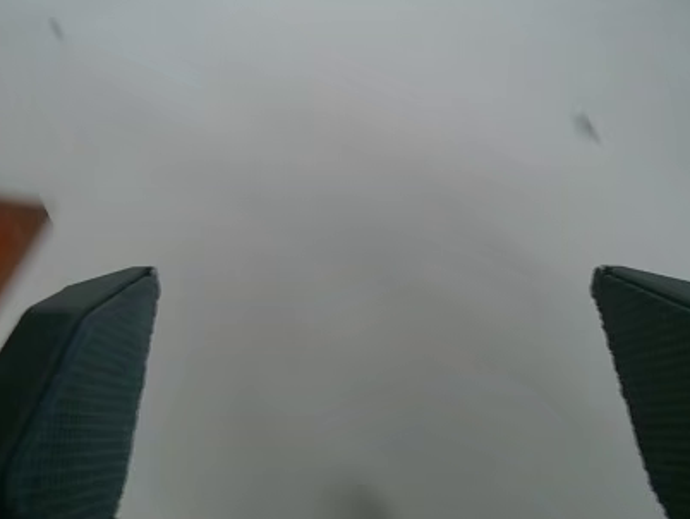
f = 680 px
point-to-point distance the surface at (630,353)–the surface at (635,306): 0.7 centimetres
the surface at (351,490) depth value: 13.8 centimetres
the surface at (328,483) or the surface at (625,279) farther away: the surface at (328,483)
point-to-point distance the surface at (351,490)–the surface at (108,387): 7.4 centimetres
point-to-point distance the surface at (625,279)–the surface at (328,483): 7.4 centimetres
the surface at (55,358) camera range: 6.7 centimetres
